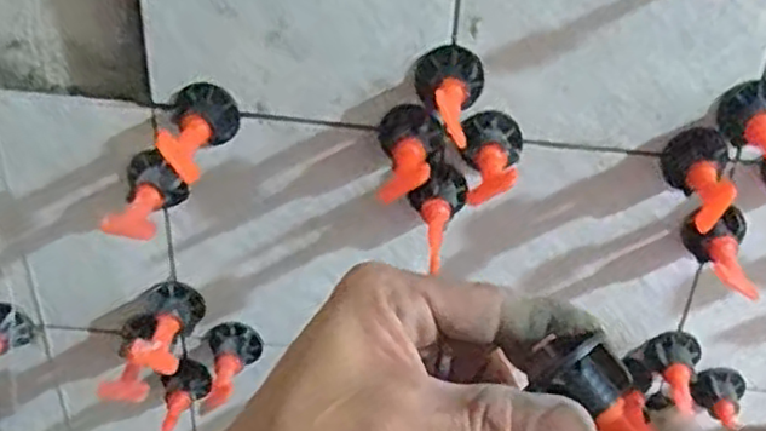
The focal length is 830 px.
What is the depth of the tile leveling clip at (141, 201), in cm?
42.6
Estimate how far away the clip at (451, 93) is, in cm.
38.4
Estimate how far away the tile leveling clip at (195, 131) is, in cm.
40.2
